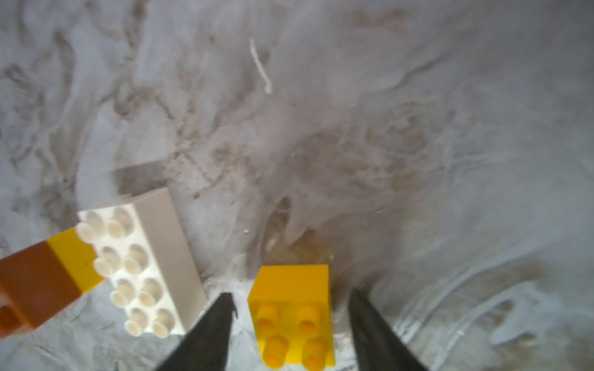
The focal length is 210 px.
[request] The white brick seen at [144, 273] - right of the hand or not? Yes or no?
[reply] No.
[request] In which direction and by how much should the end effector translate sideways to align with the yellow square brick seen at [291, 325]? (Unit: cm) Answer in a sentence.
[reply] Measured left/right from the fingertips, the yellow square brick seen at [291, 325] sits 0.1cm left.
